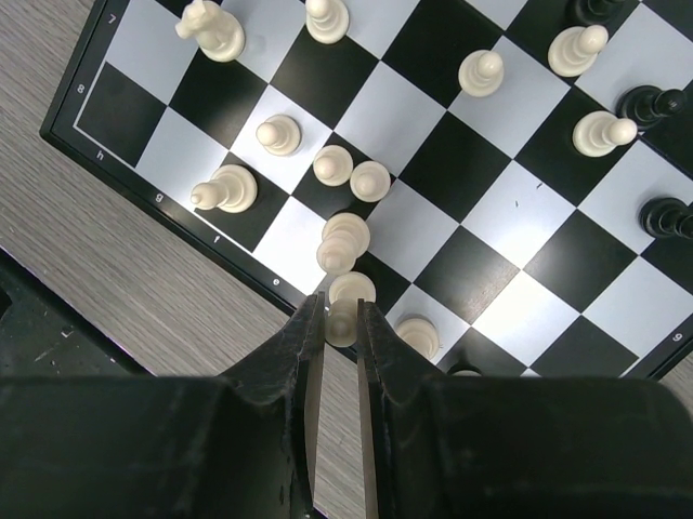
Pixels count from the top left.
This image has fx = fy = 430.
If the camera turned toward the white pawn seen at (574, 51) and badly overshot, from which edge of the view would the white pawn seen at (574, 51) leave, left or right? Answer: Left
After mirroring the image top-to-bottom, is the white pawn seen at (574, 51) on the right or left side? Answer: Right
